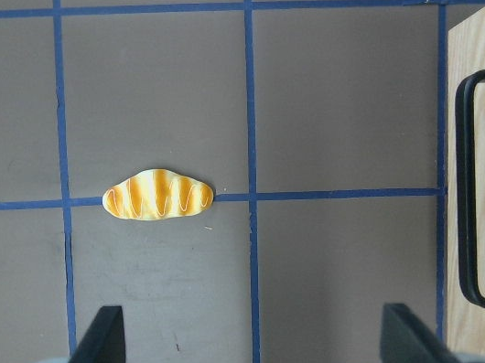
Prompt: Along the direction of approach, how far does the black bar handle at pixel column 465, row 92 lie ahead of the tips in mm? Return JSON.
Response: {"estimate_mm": 155}

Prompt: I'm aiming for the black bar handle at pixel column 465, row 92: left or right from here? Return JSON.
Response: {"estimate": "right"}

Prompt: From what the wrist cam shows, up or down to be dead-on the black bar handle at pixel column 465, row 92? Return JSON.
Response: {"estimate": "up"}

